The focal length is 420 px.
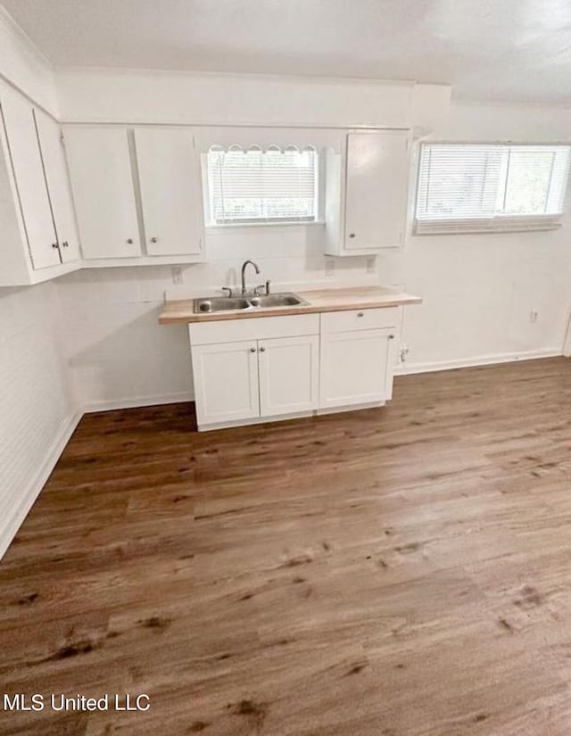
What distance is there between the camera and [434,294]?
404cm

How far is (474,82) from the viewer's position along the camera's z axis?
312 centimetres

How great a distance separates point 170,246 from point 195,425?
4.32 feet

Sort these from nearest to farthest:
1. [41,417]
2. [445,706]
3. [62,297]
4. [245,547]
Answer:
[445,706]
[245,547]
[41,417]
[62,297]

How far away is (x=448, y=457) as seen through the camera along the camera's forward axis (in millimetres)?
2771

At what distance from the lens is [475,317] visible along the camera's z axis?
4238mm

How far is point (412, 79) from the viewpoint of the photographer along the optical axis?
9.99ft

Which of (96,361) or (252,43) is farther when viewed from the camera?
(96,361)

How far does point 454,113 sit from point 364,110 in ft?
3.49

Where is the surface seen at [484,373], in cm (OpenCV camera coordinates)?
(198, 5, 418)

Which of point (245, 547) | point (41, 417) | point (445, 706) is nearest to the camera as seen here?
point (445, 706)

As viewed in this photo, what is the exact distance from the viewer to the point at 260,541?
206 centimetres

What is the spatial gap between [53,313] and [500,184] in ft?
13.2

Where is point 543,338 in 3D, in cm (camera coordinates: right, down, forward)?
(280, -32, 456)

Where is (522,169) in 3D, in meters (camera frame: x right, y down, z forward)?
(2.22, -1.86, 3.95)

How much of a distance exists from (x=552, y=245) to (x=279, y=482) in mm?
3730

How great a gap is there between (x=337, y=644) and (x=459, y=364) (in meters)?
3.37

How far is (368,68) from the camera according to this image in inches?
109

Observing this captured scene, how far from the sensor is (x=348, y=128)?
305cm

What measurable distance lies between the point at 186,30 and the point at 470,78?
2.05 m

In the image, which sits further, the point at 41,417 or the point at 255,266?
the point at 255,266

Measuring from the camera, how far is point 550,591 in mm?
1766

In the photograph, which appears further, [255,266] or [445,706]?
[255,266]
